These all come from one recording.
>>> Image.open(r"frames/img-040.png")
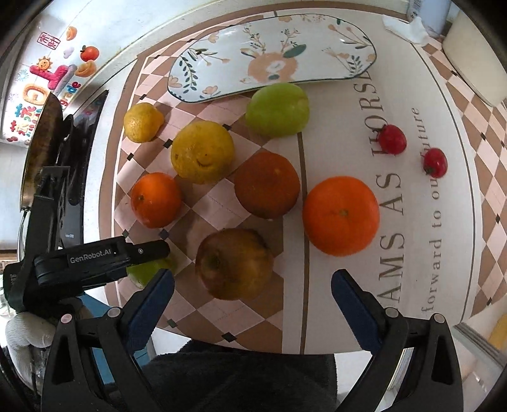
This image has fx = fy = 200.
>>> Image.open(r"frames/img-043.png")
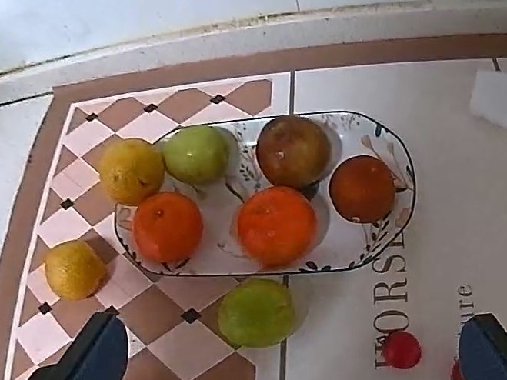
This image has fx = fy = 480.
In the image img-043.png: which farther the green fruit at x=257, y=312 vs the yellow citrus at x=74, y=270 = the yellow citrus
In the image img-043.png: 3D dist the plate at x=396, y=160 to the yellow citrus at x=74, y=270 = 0.306 metres
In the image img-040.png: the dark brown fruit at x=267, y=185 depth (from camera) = 0.139 metres
